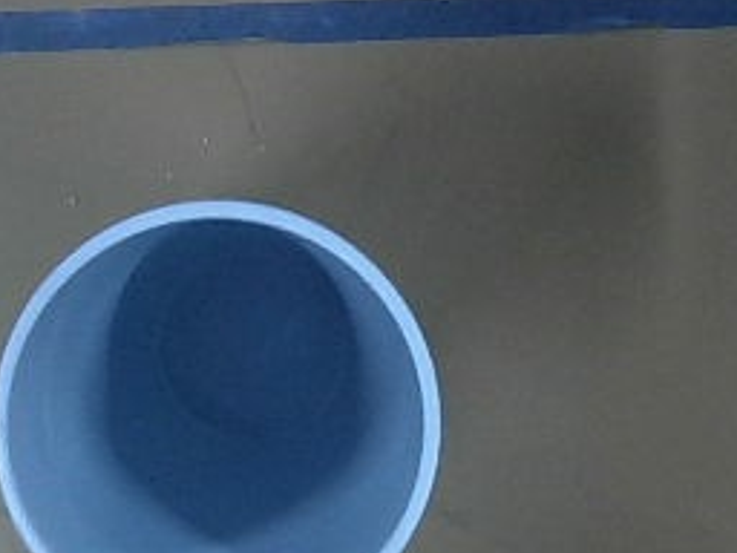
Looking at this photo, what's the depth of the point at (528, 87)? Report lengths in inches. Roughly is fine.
Depth: 13 in.
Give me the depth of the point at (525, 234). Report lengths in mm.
Around 334 mm.
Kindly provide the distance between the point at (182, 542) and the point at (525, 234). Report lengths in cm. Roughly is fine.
approx 12 cm
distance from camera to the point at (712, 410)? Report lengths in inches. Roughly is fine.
The point at (712, 410) sits about 13 in away.
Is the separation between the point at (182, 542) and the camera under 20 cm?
no
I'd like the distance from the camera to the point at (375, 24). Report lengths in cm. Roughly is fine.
It's 33 cm away.
